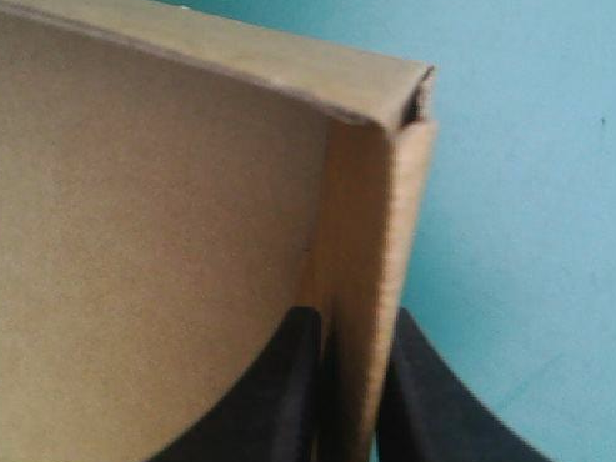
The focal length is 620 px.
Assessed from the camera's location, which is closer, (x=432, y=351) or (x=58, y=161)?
(x=432, y=351)

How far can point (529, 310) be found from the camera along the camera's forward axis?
0.215 meters

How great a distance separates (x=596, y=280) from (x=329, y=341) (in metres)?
0.128

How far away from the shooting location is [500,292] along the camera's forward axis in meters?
0.216

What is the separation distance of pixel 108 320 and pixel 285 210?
2.59 inches

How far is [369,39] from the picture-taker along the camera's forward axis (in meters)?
0.217

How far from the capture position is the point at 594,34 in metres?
0.208

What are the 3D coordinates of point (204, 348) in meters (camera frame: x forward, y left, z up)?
(0.192, 0.031, -0.036)

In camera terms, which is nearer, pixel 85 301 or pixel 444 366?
pixel 444 366

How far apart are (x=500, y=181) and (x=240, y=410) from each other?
0.156 metres

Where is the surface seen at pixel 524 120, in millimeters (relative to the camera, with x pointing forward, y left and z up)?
(212, -76, 39)

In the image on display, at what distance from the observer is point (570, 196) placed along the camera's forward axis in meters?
0.211

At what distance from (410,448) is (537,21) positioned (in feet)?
0.584

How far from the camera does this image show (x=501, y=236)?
0.704 ft

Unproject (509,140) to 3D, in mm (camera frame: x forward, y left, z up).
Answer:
(213, -71, 32)

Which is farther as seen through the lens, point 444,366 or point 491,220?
point 491,220

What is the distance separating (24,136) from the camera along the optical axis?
17.7 cm

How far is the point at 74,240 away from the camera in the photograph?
0.611ft

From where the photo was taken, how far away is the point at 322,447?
0.122 m

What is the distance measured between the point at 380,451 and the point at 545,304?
12.5 cm

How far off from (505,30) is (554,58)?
2.0cm
